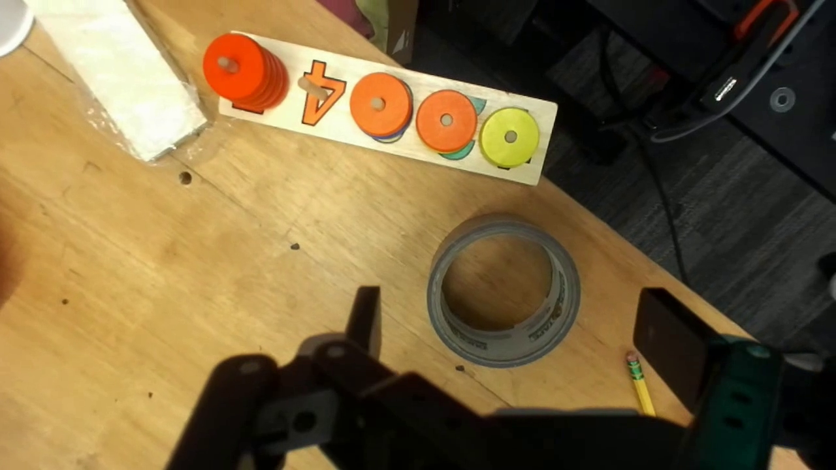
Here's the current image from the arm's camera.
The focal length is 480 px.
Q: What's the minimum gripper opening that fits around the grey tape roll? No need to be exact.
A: 9 centimeters
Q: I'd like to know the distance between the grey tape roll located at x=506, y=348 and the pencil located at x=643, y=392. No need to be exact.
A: 11 centimeters
